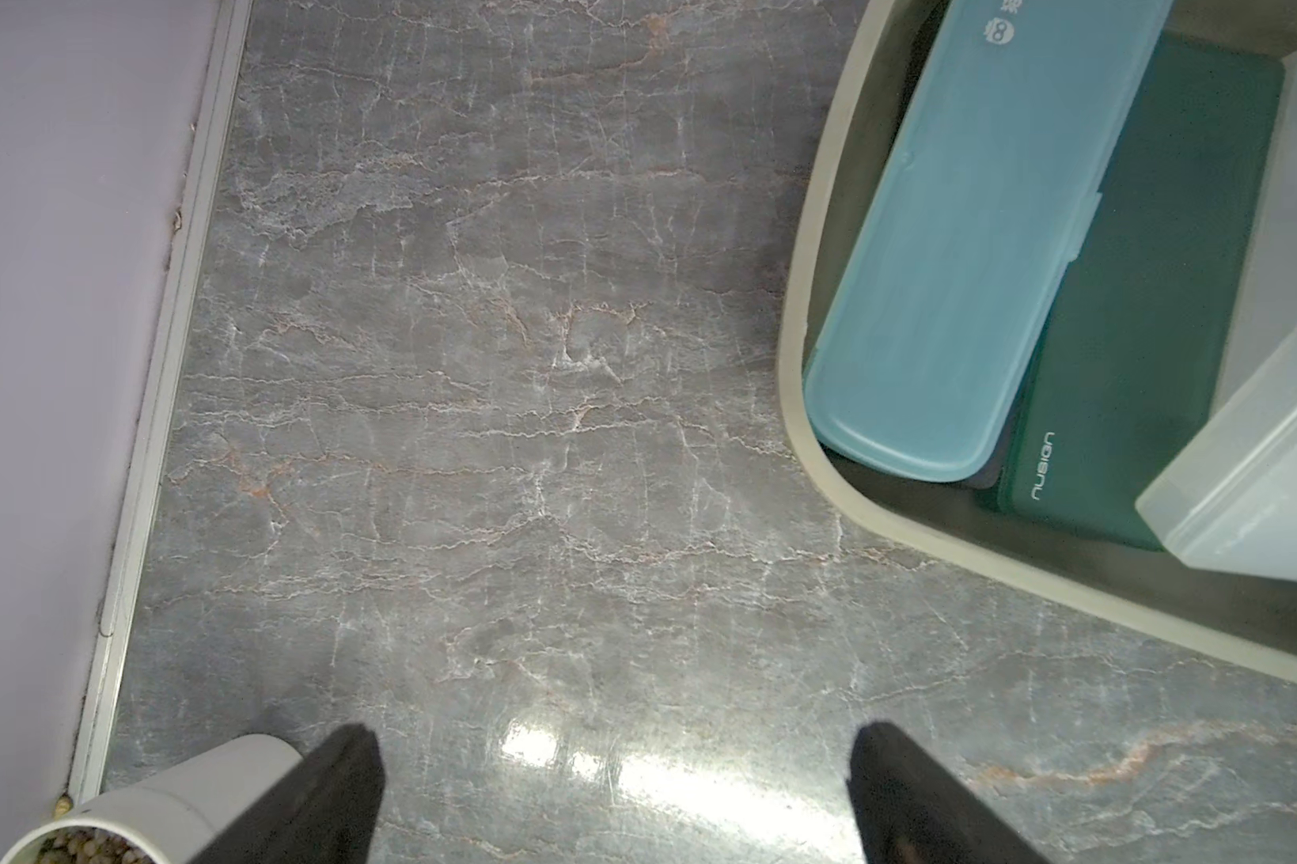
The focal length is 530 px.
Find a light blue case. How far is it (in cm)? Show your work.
Position in the image: (986, 197)
Edge pixels: (884, 169), (1079, 246)
Size in the image = sqrt((1079 - 884)**2 + (246 - 169)**2) = 210 px
Actual size ~ 7.8 cm
Depth = focal length * actual size / size in the image = 530 * 7.8 / 210 = 19.7 cm
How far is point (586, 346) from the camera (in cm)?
27.3
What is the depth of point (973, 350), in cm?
20.6
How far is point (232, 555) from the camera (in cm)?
29.1
